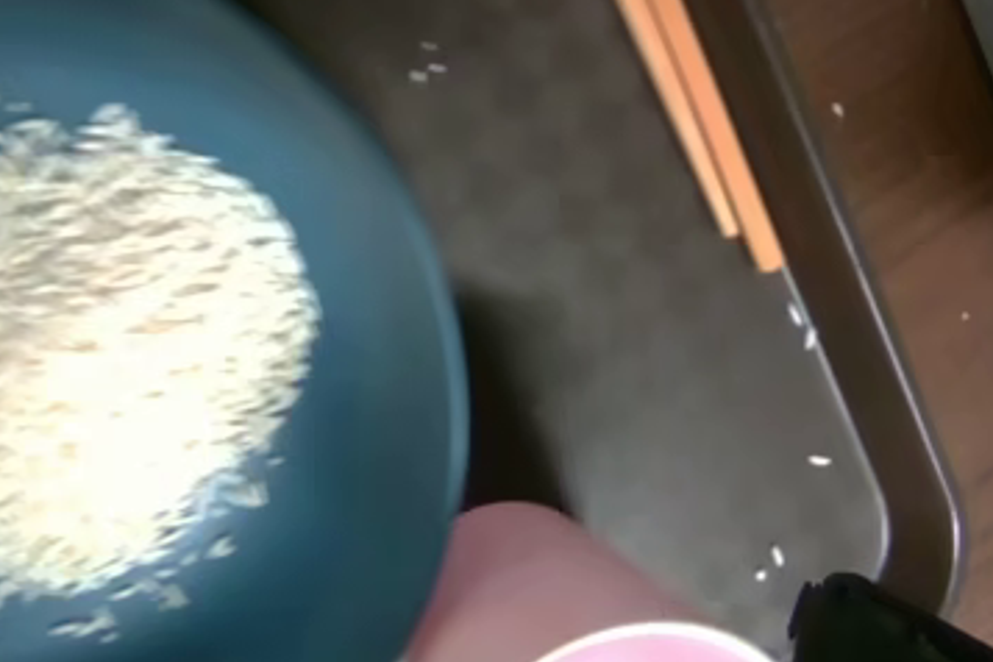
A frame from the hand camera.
how far sideways is the chopstick at (674, 51) from the tool tip
Measure in millimeters.
73 right
wrist cam says up or down from the tool axis for the chopstick at (674, 51)?
up
What distance separates the chopstick at (674, 51) from the camera? Measure in millimeters. Just the number.
227
